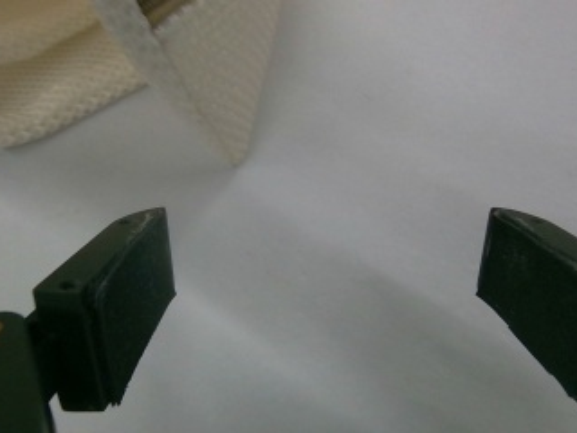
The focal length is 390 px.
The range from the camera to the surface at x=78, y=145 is 7.1 in.
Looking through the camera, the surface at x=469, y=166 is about 5.9 in away.
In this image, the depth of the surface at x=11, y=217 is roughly 6.6 in.
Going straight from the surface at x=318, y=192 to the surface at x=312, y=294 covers 1.6 in.
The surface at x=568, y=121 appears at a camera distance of 6.0 in.
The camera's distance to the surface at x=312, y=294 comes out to 5.4 in.
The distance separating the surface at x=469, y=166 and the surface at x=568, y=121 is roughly 1.8 in.
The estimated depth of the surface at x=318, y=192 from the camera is 6.1 in.
